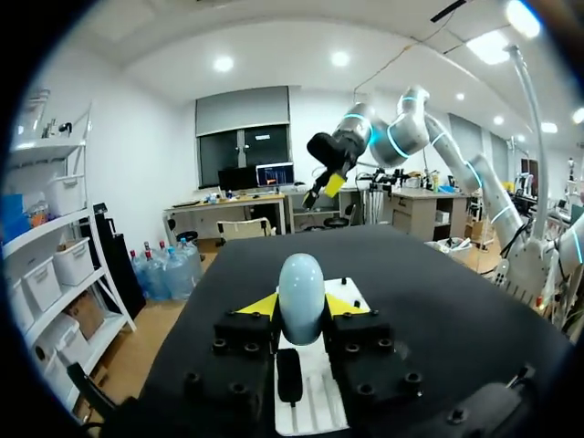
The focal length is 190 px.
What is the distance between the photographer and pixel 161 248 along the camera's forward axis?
1510 millimetres

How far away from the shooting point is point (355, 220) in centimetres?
271.4

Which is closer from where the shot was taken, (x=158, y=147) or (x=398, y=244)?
(x=398, y=244)

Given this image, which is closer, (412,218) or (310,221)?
(412,218)

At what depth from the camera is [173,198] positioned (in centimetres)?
239.0

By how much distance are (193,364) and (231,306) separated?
0.151 meters

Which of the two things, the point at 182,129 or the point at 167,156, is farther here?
the point at 182,129

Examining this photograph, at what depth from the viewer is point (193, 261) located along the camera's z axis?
5.076 feet

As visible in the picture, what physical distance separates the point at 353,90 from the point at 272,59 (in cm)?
161.9

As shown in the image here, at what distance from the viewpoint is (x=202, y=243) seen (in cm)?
270.8

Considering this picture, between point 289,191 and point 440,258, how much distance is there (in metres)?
2.236

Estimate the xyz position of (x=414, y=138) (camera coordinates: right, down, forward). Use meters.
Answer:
(0.278, -0.207, 0.377)

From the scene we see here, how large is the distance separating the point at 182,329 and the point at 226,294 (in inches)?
5.15

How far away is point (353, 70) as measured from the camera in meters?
1.992

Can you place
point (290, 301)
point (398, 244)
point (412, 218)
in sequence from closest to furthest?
point (290, 301)
point (398, 244)
point (412, 218)

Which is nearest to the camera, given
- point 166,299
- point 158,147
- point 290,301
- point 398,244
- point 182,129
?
point 290,301

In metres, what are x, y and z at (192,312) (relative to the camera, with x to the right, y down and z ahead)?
(-0.209, 0.174, 0.300)

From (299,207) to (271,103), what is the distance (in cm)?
174.6

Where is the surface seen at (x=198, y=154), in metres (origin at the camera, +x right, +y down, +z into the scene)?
(-1.692, -1.126, 2.710)

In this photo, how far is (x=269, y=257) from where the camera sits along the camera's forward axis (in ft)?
1.781

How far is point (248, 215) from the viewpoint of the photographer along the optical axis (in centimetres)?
275.4

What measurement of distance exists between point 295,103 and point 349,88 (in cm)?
99.6

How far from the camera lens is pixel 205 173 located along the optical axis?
2.827 meters
